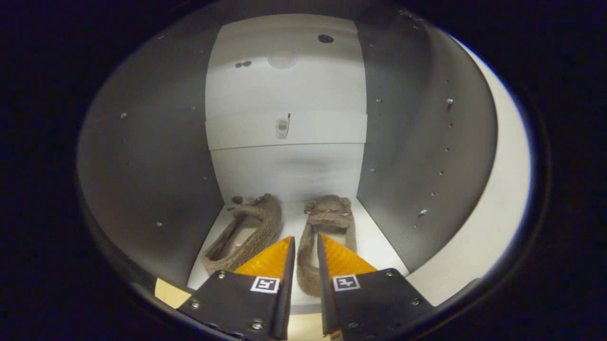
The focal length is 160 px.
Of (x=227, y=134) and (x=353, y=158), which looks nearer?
(x=227, y=134)

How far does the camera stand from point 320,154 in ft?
1.070

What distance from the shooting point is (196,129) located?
0.741 feet

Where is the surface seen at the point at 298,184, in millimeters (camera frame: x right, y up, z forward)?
(-19, -22, 356)

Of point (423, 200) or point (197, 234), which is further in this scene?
point (197, 234)

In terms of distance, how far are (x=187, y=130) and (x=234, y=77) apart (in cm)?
15.3

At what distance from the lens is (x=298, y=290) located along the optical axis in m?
0.153

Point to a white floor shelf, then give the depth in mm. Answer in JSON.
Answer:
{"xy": [375, 241], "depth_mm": 242}

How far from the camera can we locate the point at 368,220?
30.2cm

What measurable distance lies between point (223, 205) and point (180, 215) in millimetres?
170

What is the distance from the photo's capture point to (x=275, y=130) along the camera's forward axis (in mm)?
291

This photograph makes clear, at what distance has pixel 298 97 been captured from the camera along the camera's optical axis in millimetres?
268

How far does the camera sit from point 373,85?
23.5 cm

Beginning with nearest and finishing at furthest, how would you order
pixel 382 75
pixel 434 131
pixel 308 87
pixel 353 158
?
pixel 434 131 < pixel 382 75 < pixel 308 87 < pixel 353 158

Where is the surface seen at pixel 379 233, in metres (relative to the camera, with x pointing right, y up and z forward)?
(0.140, -0.128, 0.261)

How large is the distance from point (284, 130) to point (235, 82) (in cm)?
16.2

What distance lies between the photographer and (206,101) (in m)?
0.236

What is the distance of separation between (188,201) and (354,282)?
266mm
